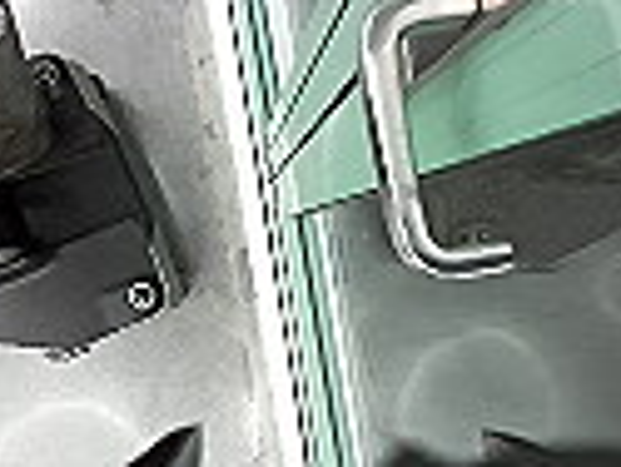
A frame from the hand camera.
### distance from camera to the spot at x=598, y=101?
7.0 inches

### How far from the camera would you say the spot at x=568, y=52 is?
7.4 inches

### Depth reading at the spot at x=7, y=101?
28.1 inches

